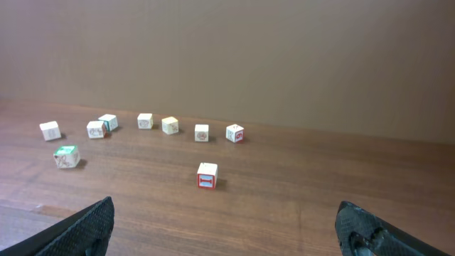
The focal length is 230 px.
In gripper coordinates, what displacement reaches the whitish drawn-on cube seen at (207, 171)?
left: 30 millimeters, down: 152 millimeters, forward: 244 millimeters

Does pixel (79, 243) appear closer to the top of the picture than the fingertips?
no

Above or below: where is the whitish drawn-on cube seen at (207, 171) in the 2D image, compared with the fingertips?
above

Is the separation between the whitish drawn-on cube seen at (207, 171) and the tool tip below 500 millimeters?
yes

